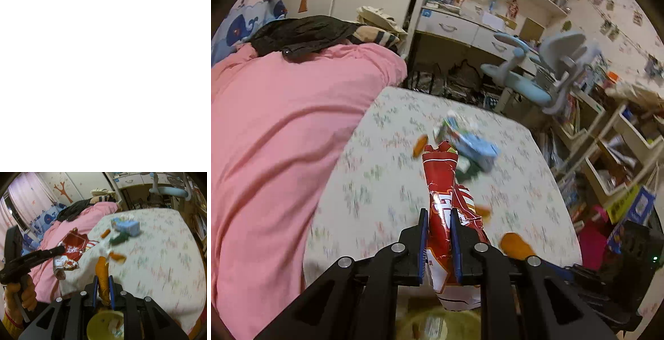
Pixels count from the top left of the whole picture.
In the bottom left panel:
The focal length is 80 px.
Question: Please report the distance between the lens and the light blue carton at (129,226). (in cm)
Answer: Approximately 23.3cm.

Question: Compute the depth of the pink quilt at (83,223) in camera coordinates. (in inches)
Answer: 19.2in from the camera.

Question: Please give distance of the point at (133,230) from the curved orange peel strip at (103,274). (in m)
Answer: I get 0.196m.

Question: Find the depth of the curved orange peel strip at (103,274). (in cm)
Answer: Somewhere near 11.4cm.

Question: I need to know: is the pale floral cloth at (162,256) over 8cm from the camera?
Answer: yes

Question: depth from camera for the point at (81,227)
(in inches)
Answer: Looks like 18.1in.

